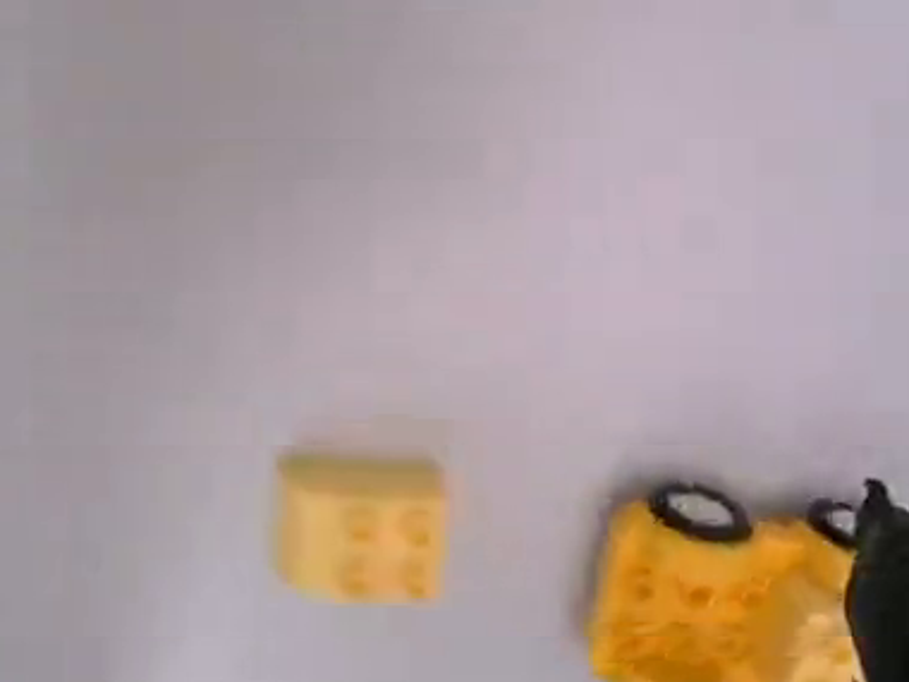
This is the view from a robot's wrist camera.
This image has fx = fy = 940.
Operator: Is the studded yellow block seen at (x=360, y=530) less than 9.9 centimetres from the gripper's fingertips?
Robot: no
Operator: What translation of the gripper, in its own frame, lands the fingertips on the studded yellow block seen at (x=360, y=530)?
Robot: 1.0 centimetres left, then 11.4 centimetres down, then 12.2 centimetres forward
